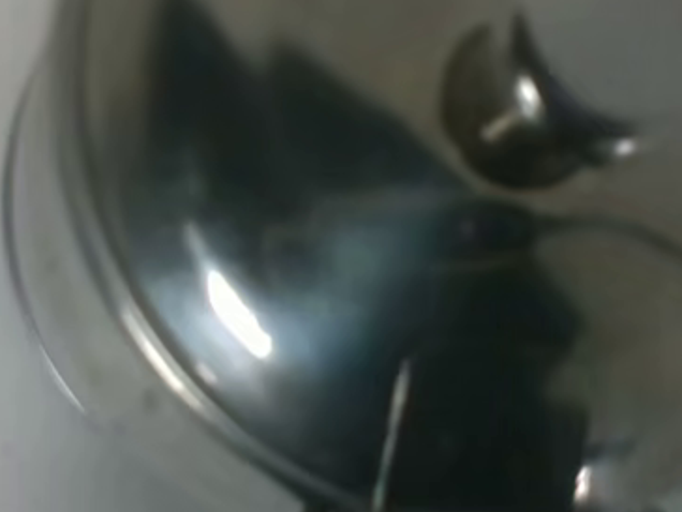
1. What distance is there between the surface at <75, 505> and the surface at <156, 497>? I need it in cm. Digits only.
1.2
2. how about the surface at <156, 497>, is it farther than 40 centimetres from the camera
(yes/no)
No.
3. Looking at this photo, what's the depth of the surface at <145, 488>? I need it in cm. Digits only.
17.5
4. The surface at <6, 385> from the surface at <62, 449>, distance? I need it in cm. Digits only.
1.3
